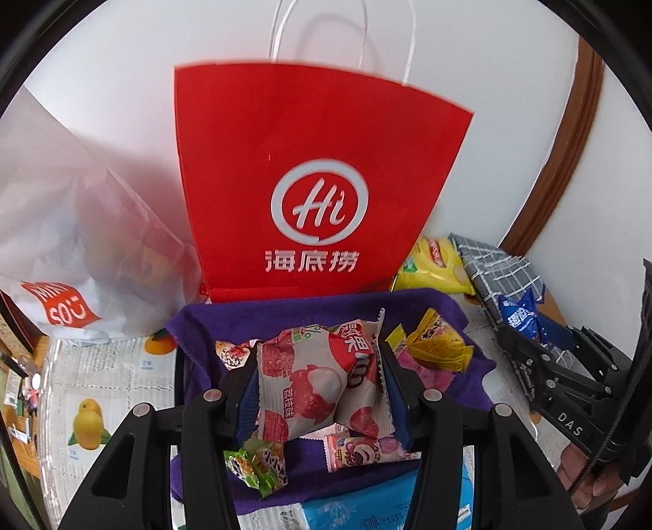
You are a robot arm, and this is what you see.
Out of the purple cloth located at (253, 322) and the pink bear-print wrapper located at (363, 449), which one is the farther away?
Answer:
the purple cloth
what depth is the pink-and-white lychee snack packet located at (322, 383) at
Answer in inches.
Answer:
approximately 3.6 in
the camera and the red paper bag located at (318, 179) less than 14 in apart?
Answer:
yes
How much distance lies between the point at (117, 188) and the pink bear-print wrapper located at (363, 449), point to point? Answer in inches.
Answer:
approximately 13.0 in
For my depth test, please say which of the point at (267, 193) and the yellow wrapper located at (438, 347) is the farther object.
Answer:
the yellow wrapper located at (438, 347)
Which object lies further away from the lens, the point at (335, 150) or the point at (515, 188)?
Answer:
the point at (515, 188)
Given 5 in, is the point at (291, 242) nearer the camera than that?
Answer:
no
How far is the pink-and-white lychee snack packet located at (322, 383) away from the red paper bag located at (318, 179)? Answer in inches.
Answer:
approximately 6.0 in
